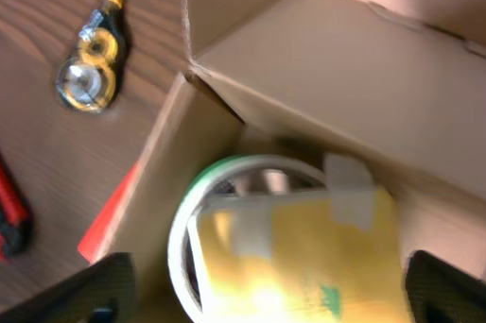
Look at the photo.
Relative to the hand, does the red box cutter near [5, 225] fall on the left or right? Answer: Left
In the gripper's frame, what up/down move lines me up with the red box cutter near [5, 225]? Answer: 6.6 cm down
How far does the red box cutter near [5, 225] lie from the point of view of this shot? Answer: 22.8 cm
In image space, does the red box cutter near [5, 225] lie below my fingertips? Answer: No
